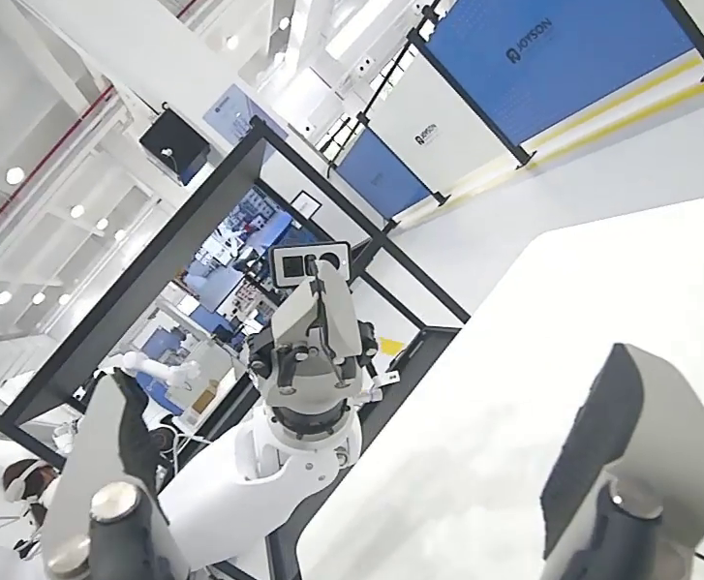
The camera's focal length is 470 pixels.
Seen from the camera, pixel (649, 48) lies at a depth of 1.76 m.
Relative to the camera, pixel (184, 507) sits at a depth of 0.41 m.
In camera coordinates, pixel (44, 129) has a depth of 3.80 m.
